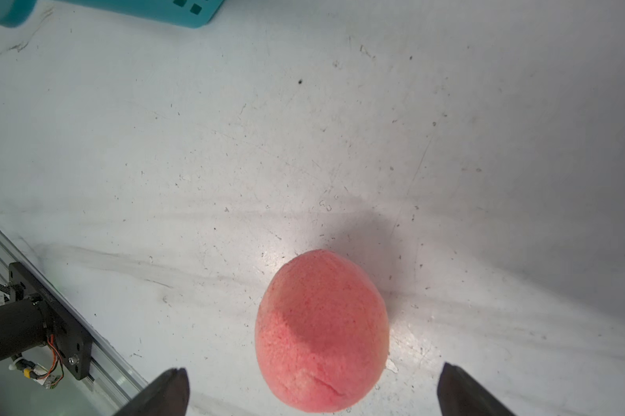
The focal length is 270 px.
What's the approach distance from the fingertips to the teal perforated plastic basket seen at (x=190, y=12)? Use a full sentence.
In the pointing direction, the distance still to close between the jaws and the teal perforated plastic basket is 14.6 cm.
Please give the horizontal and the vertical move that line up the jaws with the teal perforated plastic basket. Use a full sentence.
The lateral and vertical move bringing the gripper in line with the teal perforated plastic basket is 7.8 cm to the left and 13.0 cm up.
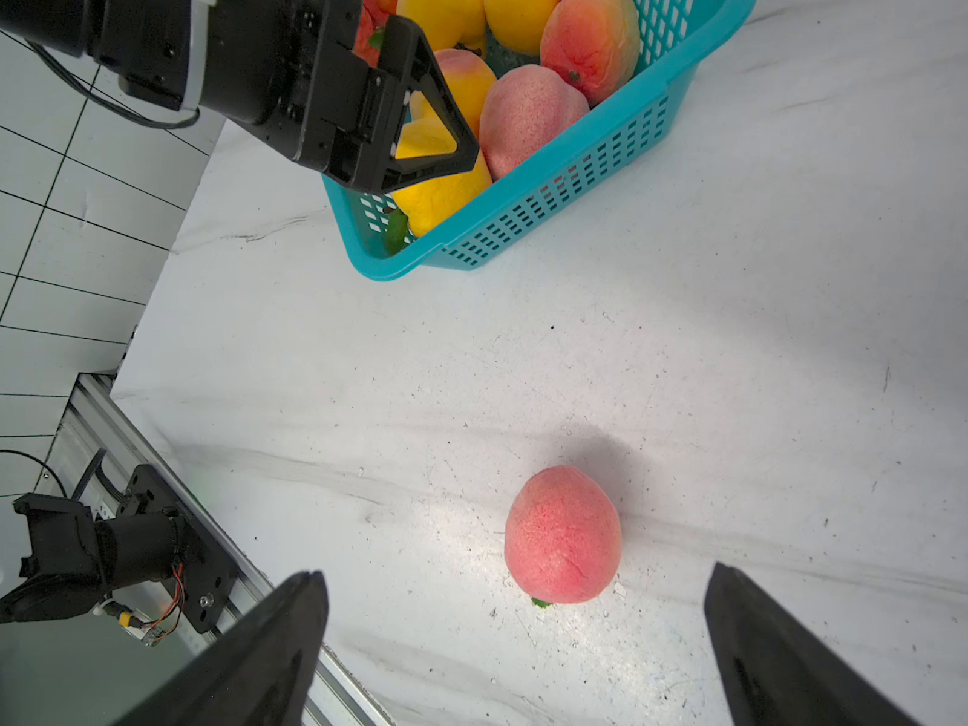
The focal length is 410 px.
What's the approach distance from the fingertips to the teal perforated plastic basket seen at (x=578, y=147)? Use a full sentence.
In the pointing direction, the distance still to close between the jaws and the teal perforated plastic basket is 17.9 cm.
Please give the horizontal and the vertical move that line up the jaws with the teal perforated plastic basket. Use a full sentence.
The lateral and vertical move bringing the gripper in line with the teal perforated plastic basket is 3.3 cm to the right and 8.7 cm up.
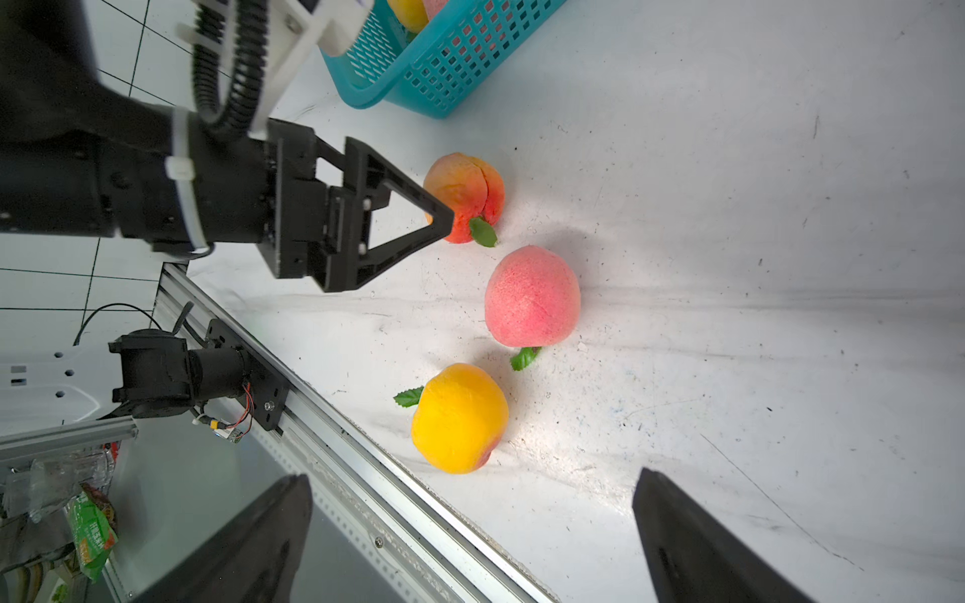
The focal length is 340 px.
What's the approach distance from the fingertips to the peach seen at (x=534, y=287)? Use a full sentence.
In the pointing direction, the distance still to close between the jaws and the peach seen at (x=534, y=287) is 14.6 cm.
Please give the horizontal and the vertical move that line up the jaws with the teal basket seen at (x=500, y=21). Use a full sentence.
The lateral and vertical move bringing the gripper in line with the teal basket is 2.2 cm to the right and 15.4 cm up.
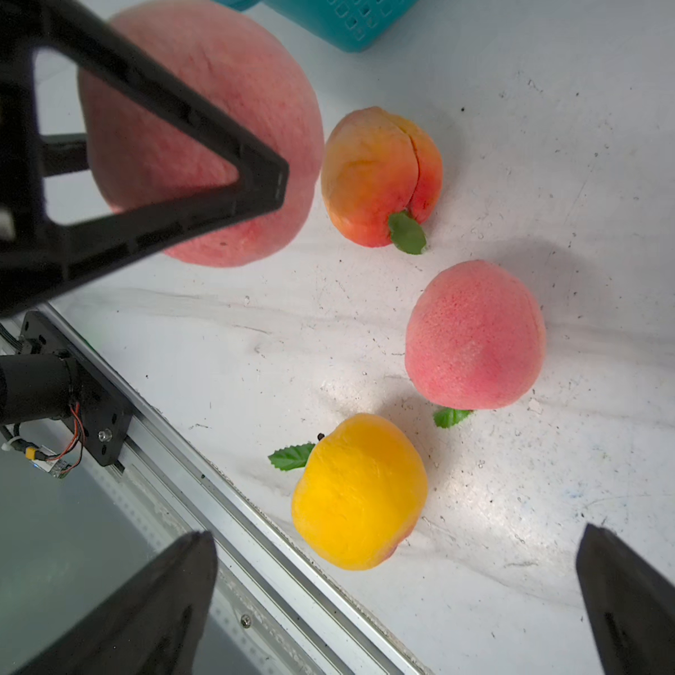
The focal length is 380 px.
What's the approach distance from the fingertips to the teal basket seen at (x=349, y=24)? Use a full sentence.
In the pointing direction, the distance still to close between the jaws and the teal basket is 22.8 cm.
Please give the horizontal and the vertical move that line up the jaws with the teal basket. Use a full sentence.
The lateral and vertical move bringing the gripper in line with the teal basket is 3.0 cm to the left and 14.5 cm up.
